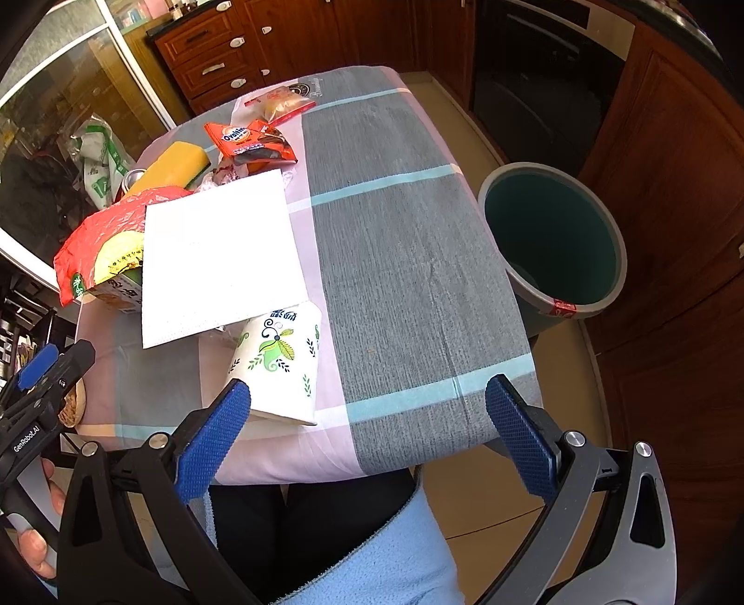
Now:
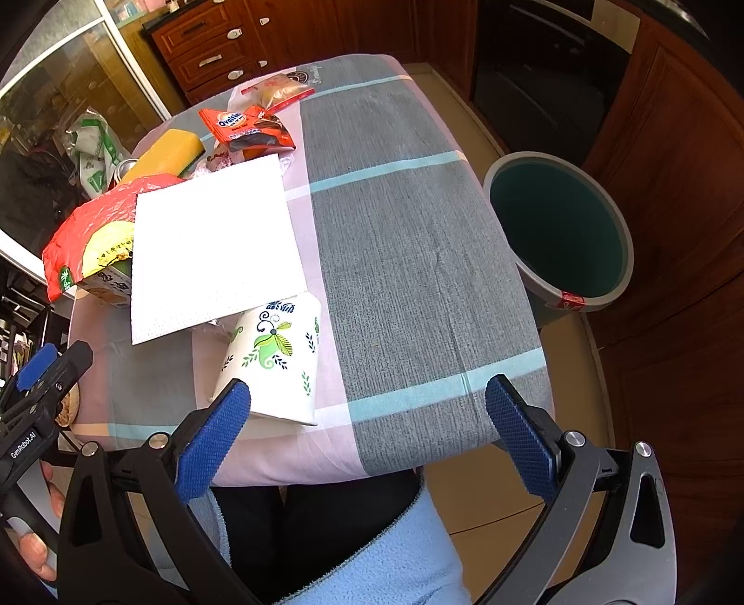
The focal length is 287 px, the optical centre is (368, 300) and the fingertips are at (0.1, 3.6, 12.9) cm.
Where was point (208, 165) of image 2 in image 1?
[213, 179]
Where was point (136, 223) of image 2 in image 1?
[145, 233]
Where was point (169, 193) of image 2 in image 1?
[177, 206]
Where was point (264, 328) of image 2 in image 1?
[269, 334]
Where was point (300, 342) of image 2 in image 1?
[301, 347]
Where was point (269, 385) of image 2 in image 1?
[272, 387]
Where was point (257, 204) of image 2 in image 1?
[261, 218]
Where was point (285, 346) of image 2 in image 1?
[287, 351]
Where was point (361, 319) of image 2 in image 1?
[358, 326]
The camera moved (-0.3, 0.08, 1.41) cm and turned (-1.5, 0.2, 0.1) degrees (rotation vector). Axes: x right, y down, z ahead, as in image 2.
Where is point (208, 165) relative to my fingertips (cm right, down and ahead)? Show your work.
Same point in image 1: (213, 179)
Lens distortion: too large to triangulate
Depth by eye: about 23.3 cm
Right of the camera: about -16.2 cm
Down from the camera: about -13.6 cm
Offset = (right, down, depth) - fingertips = (-16.2, -13.6, 23.3) - (0.1, 3.6, 12.9) = (-16.3, -17.2, 10.4) cm
Is that point where the fingertips would close? no
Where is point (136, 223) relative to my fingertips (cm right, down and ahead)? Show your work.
Same point in image 1: (145, 233)
Lens distortion: too large to triangulate
Depth by eye: about 17.3 cm
Right of the camera: about -19.3 cm
Down from the camera: about -6.4 cm
Offset = (right, down, depth) - fingertips = (-19.3, -6.4, 17.3) - (0.1, 3.6, 12.9) = (-19.4, -10.0, 4.4) cm
Is that point where the fingertips would close? no
